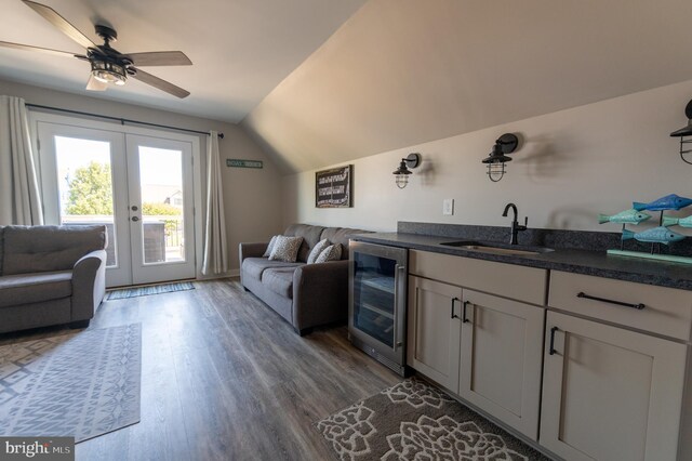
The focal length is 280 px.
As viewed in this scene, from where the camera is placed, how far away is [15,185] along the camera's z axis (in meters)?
3.08

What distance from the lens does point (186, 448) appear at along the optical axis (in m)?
1.31

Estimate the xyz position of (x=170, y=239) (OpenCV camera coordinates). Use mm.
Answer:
(-2667, 139, 4199)

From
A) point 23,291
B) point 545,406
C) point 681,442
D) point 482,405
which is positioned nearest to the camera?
point 681,442

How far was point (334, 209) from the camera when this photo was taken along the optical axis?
146 inches

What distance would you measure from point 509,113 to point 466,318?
4.47 ft

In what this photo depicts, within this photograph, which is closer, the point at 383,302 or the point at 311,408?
the point at 311,408

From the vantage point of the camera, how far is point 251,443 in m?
1.36

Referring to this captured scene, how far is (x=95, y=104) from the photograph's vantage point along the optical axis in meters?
3.55

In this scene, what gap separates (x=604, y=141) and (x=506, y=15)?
33.5 inches

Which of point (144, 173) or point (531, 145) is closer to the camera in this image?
point (531, 145)

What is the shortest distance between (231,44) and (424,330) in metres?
2.62

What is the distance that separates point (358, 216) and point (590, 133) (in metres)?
2.17

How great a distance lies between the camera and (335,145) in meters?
3.30

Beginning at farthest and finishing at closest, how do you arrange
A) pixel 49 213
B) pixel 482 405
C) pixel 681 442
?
pixel 49 213, pixel 482 405, pixel 681 442

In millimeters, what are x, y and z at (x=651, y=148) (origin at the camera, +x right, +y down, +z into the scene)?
(1504, -402, 1362)

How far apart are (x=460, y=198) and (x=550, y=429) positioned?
1497 mm

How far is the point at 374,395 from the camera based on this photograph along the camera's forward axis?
5.60 ft

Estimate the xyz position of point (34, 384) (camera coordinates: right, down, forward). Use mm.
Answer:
(-1981, 978, 1757)

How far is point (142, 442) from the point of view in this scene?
1349 mm

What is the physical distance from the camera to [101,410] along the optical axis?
5.08 ft

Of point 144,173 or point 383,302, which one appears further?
point 144,173

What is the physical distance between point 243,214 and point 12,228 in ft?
8.35
